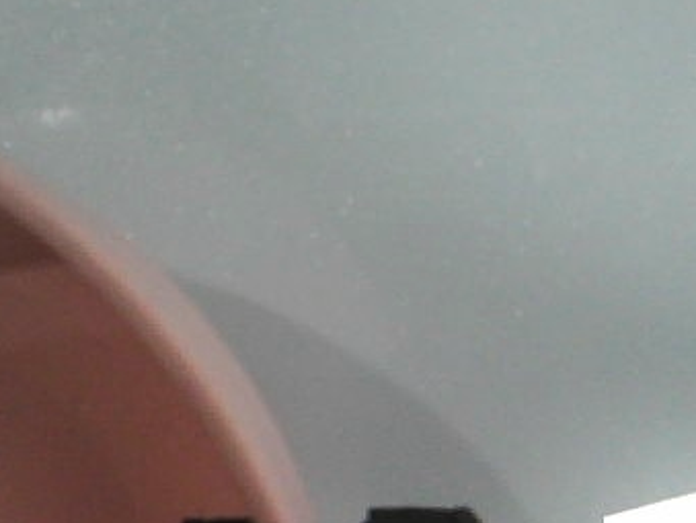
what is distance of the point at (245, 87) to the camera
Roughly is fine. Reply in plain English. The depth is 0.15 meters.
Give me the range from the camera to the point at (368, 349). Roughly is fine. Reply in plain English. The depth is 0.15 meters.
From where this photo was taken, how far away is the point at (625, 21)? Roughly is fine. Reply in plain English. About 0.14 meters.
How far is the point at (508, 267) from where the picture was taken? Roughly is fine. Reply in plain English. Its depth is about 0.15 meters.
Range to the point at (456, 261)? Roughly is fine. Reply in plain English. Somewhere near 0.15 meters.
Is the point at (374, 497) out past 0.3 meters from the camera? (yes/no) No.
I'd like the distance from the camera to the point at (113, 466). Roughly is fine. Reply in plain English. The depth is 0.14 meters.
The point at (456, 261) to the point at (113, 466), how far? Roughly is fine. Reply in plain English. The distance is about 0.06 meters.
